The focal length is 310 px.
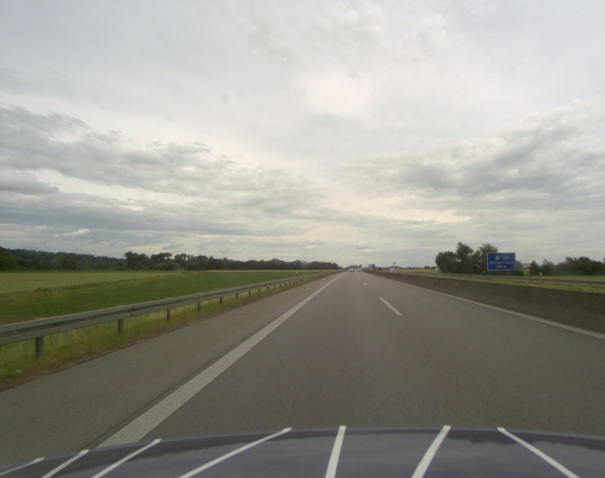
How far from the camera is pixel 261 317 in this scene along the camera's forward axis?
1088 centimetres

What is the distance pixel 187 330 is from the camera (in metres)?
9.05

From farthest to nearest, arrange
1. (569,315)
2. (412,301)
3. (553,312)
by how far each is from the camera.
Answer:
(412,301), (553,312), (569,315)

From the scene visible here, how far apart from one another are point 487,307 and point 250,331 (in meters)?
8.74

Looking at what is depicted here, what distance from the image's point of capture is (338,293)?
1919cm

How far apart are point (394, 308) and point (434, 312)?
1.76m

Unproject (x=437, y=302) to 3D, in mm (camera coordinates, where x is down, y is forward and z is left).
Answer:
(2798, 12908, -6109)

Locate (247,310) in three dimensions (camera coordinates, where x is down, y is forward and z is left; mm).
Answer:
(2976, 12981, 2194)

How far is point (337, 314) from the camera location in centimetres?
1065

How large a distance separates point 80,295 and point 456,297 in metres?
42.9

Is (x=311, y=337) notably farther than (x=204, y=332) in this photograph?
No

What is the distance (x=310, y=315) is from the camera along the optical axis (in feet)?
34.8

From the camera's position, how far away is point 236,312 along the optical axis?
12.6 meters

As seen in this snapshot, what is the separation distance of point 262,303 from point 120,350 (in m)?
8.69

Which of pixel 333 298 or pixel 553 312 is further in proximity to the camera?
pixel 333 298

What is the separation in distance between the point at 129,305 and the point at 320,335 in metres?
28.5

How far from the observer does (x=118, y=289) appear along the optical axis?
50605 mm

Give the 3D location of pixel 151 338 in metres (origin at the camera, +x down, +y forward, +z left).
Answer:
(2.45, 7.86, 3.61)

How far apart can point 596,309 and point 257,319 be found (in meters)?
9.31

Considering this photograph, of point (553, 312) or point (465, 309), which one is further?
point (465, 309)

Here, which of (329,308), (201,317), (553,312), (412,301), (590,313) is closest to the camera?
(590,313)

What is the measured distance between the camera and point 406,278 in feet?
96.9

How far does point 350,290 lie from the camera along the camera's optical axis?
69.4ft
